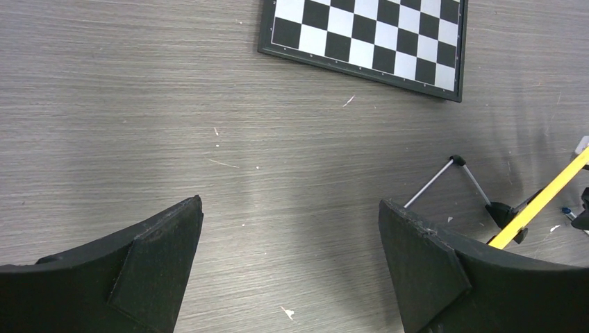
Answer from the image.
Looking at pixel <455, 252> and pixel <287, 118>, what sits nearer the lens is pixel <455, 252>.
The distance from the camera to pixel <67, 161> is 0.32 m.
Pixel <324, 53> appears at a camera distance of 0.39 m.
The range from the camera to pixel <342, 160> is 0.41 m.
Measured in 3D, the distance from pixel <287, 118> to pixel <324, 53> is 0.10 m.
